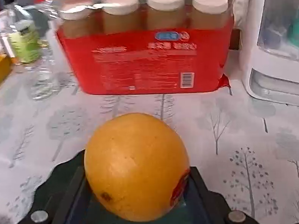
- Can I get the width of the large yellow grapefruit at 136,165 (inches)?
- 1.9 in.
